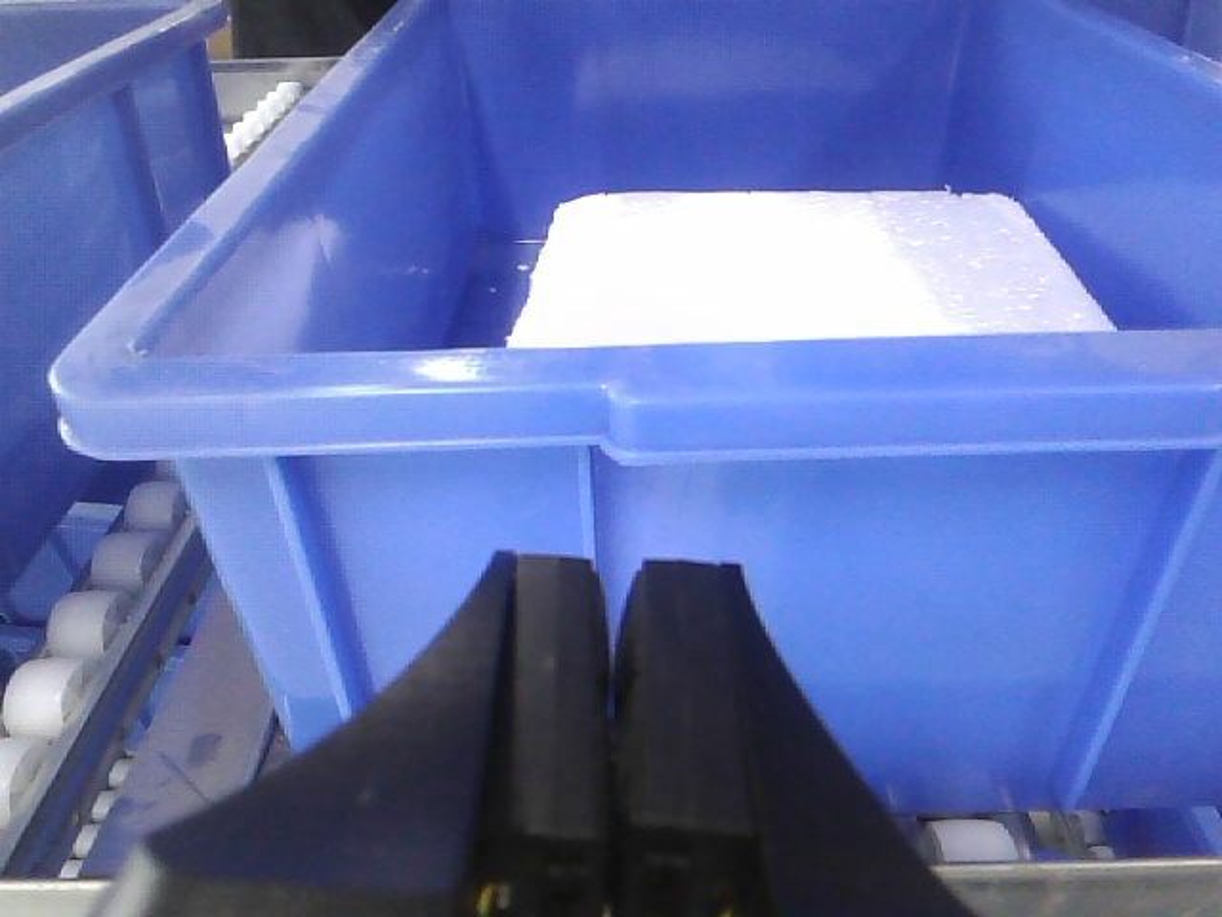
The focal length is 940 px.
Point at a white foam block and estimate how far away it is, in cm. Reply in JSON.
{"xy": [802, 270], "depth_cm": 42.5}
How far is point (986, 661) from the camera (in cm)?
24.7
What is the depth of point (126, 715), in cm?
37.2
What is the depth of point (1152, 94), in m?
0.375
